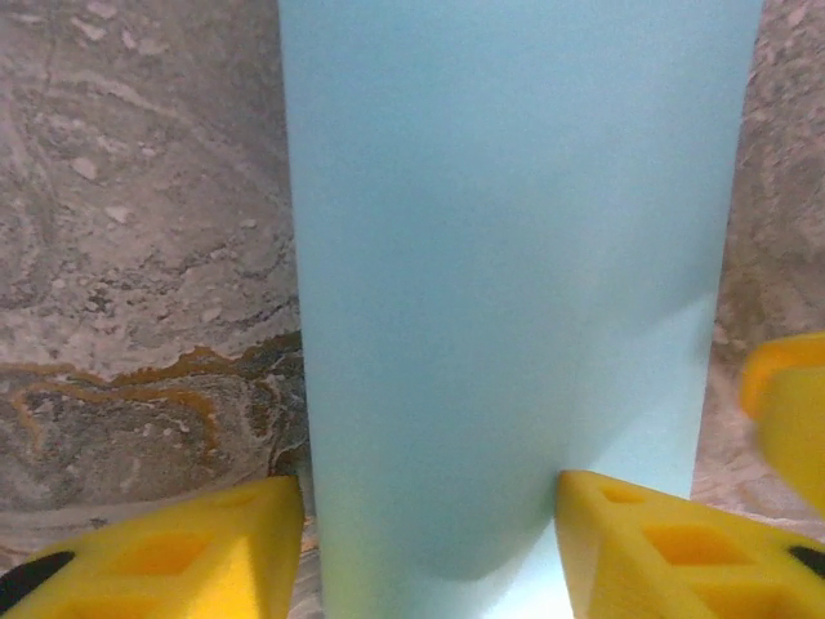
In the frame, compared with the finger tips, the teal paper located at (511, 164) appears higher.
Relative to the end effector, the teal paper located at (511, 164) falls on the right.
